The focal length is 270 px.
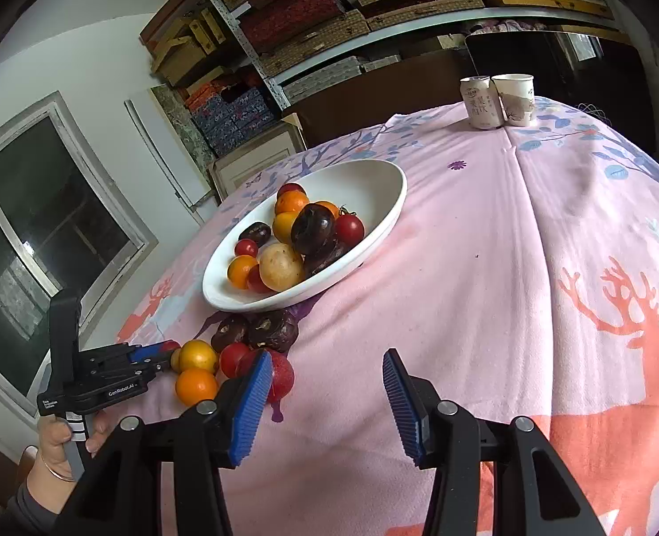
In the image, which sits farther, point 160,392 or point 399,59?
point 399,59

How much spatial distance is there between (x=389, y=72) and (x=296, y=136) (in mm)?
543

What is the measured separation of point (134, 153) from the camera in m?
1.116

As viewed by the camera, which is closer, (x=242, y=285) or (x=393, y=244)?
(x=393, y=244)

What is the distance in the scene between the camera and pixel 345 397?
0.153 m

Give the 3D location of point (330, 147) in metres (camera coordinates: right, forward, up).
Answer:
(0.003, 0.606, 0.286)

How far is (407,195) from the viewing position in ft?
0.968

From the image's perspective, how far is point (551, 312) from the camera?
0.400 ft

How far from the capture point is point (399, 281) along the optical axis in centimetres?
20.6

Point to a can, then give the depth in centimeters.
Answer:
(481,101), 32.9 centimeters

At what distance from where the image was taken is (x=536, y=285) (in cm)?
14.0

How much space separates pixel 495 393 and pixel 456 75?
122.5 centimetres

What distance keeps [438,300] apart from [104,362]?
326 millimetres

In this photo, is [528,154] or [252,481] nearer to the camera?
[252,481]

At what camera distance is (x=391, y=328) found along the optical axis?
178 mm

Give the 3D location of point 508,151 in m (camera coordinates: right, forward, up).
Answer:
(0.230, 0.276, 0.155)

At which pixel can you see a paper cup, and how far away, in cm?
(515, 99), 29.1 cm

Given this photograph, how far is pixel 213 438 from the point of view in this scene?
0.063 metres

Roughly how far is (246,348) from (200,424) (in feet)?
0.468
